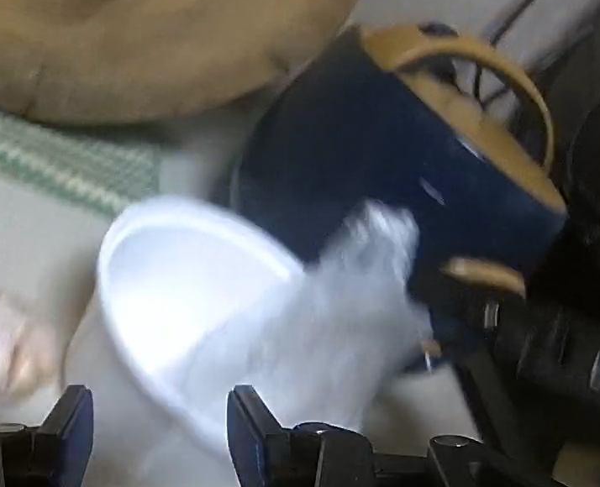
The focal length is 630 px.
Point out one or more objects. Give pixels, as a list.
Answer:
- bowl [189, 283]
- bag [332, 308]

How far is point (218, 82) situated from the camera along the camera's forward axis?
1.383 ft

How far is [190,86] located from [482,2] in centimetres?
28.9

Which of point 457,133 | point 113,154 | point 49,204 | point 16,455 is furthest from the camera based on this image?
point 113,154

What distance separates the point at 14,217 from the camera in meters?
0.348

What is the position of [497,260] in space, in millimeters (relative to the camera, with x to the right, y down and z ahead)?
(118, 10, 362)

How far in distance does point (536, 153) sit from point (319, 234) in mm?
199

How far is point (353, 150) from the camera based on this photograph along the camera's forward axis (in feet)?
1.169

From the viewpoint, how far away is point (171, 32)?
398 millimetres

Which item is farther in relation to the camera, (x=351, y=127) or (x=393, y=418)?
(x=393, y=418)

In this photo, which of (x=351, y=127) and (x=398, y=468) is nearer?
(x=398, y=468)

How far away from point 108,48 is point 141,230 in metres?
0.164

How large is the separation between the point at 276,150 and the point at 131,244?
137 millimetres

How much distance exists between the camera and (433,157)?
0.337 meters

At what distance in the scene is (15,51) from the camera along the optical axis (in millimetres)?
371

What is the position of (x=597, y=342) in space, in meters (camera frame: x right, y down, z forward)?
(0.092, 0.029, 0.174)

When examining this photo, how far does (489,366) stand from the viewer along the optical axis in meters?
0.513

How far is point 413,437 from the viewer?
44.8 cm
